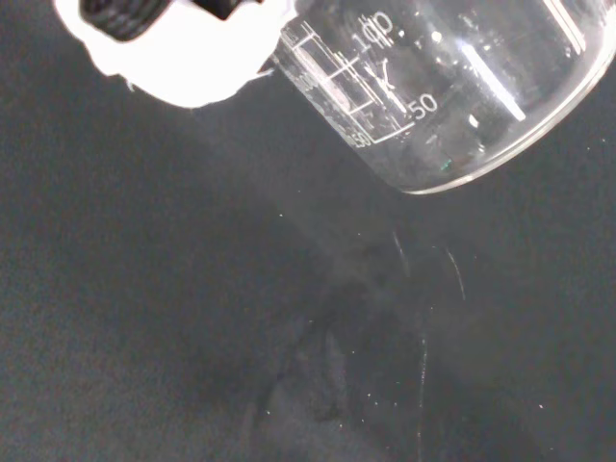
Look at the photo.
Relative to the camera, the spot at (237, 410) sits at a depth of 11.2 in.
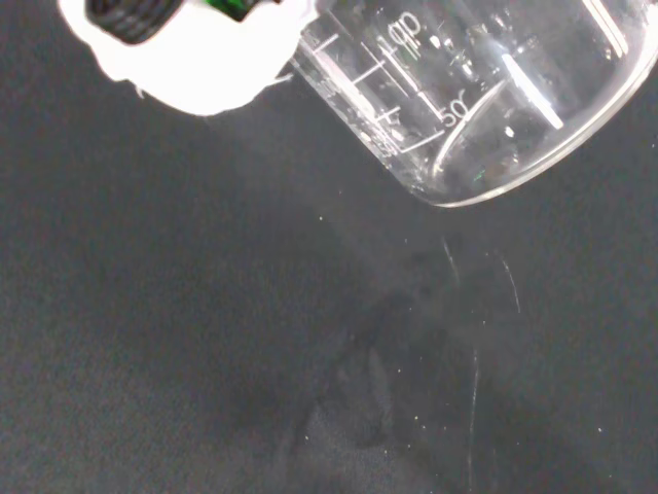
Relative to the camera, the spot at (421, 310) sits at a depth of 11.9 in.
